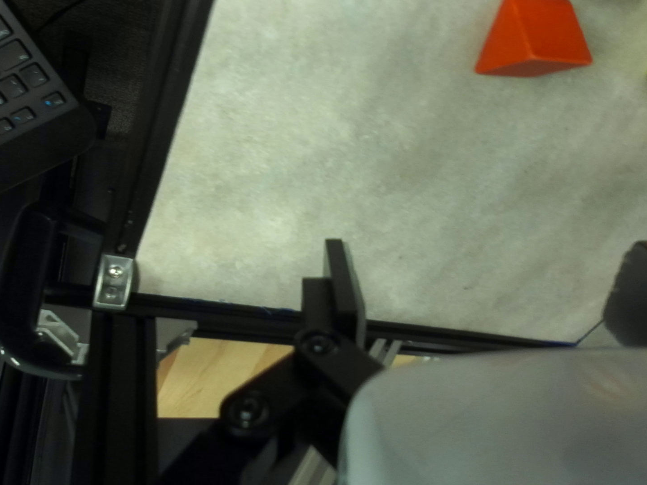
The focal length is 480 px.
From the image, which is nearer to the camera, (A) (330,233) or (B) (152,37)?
(B) (152,37)

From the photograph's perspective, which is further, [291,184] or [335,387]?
[291,184]

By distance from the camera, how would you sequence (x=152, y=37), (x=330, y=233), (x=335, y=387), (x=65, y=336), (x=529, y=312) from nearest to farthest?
1. (x=335, y=387)
2. (x=152, y=37)
3. (x=65, y=336)
4. (x=330, y=233)
5. (x=529, y=312)

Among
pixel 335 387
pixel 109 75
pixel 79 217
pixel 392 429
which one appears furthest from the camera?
pixel 109 75

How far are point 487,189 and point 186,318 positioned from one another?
228 mm

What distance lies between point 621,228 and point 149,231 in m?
0.385

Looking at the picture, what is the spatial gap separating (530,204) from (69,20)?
0.980 meters

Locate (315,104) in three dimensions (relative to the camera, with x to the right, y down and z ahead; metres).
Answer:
(-0.005, -0.076, 0.265)

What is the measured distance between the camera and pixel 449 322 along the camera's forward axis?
452 mm

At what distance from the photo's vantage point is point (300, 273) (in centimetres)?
35.0

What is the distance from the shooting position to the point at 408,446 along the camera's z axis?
70 mm

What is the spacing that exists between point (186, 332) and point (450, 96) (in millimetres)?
223

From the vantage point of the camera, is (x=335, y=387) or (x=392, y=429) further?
(x=335, y=387)

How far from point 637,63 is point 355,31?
191 millimetres

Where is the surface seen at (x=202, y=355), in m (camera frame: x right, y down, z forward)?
(-0.099, 0.093, 0.385)

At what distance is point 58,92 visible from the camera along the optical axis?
36.2cm

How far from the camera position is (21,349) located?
11.37 inches

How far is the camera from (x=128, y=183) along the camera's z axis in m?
0.263

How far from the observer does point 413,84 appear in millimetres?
275

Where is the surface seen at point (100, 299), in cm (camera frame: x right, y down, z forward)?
(-13.9, 3.6, 28.9)

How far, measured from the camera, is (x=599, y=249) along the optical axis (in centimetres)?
44.1

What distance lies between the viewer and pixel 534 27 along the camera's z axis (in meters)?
0.249

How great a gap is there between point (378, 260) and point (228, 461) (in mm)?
285
